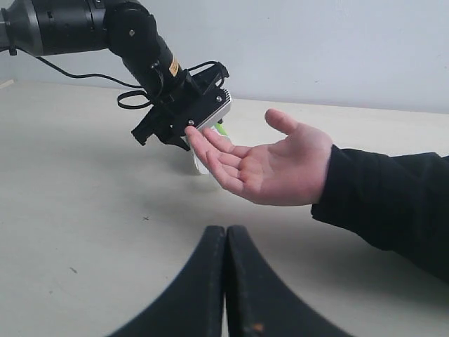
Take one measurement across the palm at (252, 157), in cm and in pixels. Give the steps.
Real size ≈ 13.3 cm
Edge pixels: (198, 157), (327, 157)
Size in the image = 327 - 198 = 129 px
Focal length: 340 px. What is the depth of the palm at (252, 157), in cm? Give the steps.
Distance from the camera = focal length × real size / size in the image = 340 × 13.3 / 129 = 35.1 cm
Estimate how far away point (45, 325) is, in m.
0.364
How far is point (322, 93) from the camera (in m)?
0.725
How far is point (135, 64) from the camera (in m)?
0.389
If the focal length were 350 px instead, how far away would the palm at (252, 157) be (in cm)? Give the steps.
Distance from the camera = focal length × real size / size in the image = 350 × 13.3 / 129 = 36.1 cm
